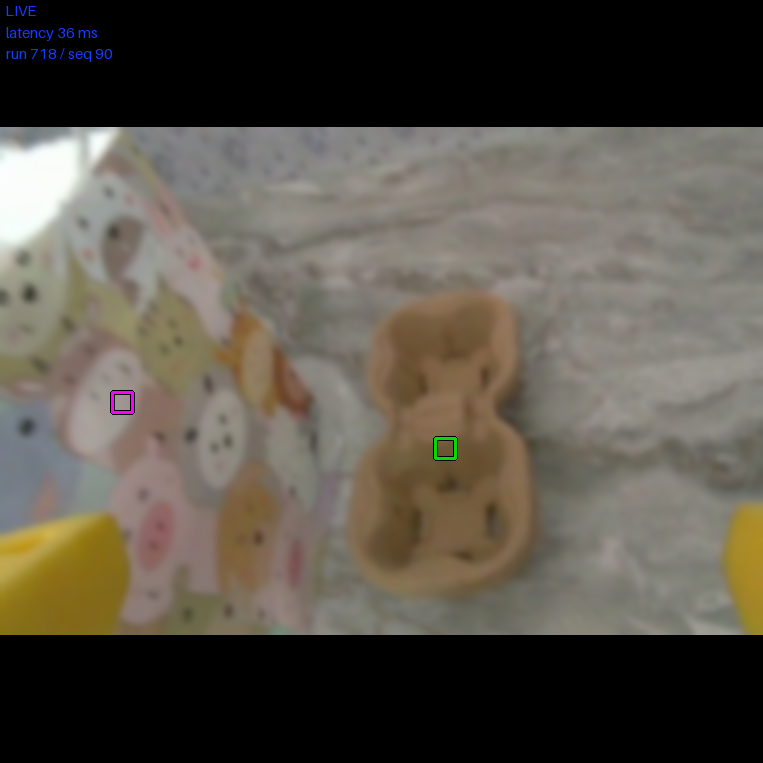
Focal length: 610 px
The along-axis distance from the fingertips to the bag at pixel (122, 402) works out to 136mm.
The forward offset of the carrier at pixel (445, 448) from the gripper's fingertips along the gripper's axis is 233mm.
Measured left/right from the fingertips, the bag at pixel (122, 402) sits 121mm to the left.
